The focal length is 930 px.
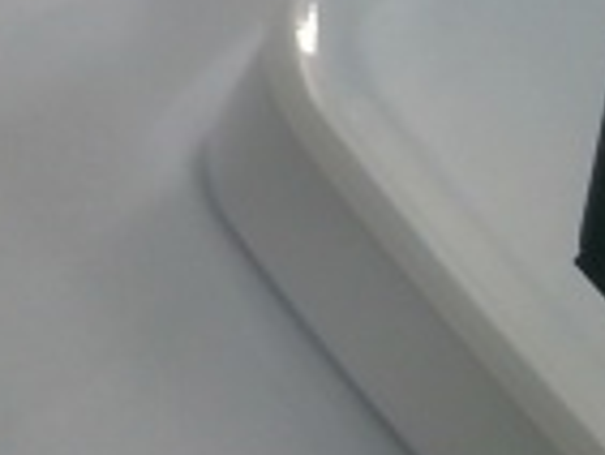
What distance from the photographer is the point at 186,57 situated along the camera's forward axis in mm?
231

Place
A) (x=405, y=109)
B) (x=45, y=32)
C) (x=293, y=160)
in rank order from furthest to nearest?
(x=45, y=32) → (x=293, y=160) → (x=405, y=109)

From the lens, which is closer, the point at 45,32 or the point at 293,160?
the point at 293,160

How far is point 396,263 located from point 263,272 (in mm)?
52

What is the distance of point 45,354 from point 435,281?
0.082 m

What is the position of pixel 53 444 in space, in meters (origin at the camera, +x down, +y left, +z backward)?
(0.043, 0.050, -0.186)

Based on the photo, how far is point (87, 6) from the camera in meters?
0.225

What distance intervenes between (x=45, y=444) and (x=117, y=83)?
86 mm

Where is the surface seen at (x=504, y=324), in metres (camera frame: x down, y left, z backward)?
(0.015, -0.032, -0.161)

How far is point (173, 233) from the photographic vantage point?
21.3cm

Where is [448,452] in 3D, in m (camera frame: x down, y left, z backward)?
(0.048, -0.030, -0.212)

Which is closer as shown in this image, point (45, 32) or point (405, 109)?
point (405, 109)

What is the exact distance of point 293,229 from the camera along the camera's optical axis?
20.2 cm

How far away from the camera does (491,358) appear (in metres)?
0.164

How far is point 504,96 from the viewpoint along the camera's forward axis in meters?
0.178

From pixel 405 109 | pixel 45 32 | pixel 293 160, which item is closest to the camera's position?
pixel 405 109

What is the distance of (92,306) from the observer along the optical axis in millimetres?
199

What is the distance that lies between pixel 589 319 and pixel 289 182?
0.063 meters

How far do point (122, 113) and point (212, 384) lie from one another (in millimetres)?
66

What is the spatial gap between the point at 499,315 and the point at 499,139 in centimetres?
3.3

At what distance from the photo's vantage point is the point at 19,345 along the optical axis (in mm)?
190

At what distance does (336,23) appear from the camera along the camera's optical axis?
0.547 feet
